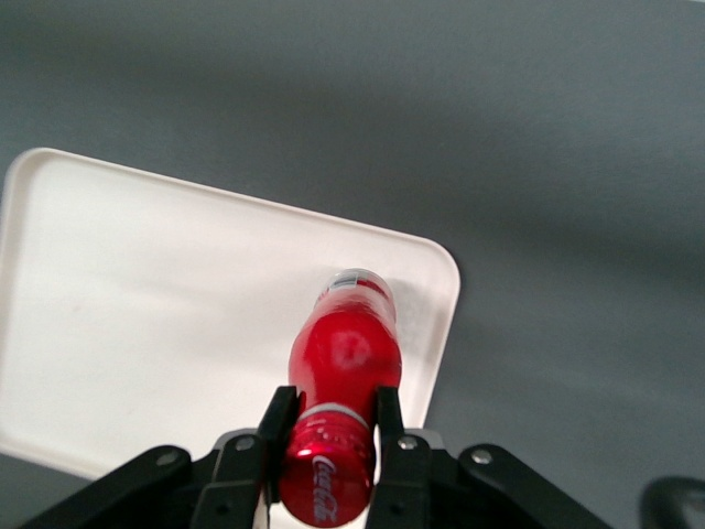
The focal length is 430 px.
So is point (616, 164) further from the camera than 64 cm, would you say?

no

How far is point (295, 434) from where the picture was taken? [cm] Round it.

12 cm

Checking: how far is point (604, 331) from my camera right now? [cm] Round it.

32 cm

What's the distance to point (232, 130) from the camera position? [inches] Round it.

13 in

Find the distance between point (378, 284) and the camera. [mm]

256 mm

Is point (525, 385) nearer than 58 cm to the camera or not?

yes

